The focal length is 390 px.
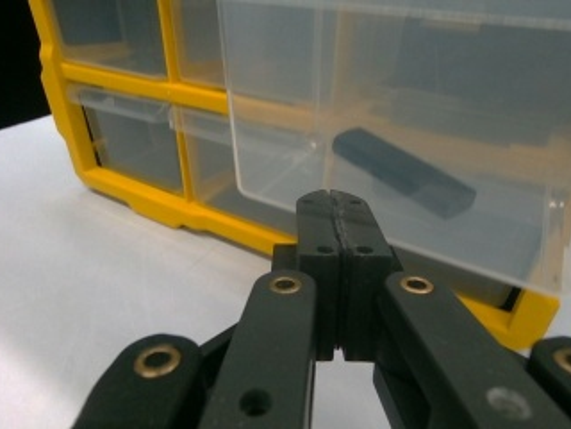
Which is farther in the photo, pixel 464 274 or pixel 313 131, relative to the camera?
pixel 464 274

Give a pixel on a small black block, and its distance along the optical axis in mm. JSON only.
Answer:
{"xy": [402, 172], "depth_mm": 174}

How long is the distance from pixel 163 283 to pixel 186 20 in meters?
0.174

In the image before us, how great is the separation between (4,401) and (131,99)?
0.672 ft

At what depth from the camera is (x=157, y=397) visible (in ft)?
0.170

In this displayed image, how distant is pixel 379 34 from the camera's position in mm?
149

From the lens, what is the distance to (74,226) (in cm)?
33.2

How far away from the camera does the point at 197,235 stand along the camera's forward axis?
0.323 meters

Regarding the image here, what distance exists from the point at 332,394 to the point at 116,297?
0.509 ft

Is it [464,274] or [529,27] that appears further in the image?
[464,274]

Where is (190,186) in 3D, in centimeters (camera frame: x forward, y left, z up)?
(31.0, 7.5, 2.2)

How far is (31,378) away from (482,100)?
258 millimetres

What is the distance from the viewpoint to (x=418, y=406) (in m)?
0.067

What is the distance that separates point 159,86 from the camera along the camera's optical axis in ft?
0.891

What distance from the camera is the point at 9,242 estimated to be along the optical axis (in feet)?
1.022

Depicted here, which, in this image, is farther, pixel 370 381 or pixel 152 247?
pixel 152 247

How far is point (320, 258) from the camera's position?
84mm

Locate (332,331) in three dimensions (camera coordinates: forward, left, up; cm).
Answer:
(8.7, -1.1, -2.6)
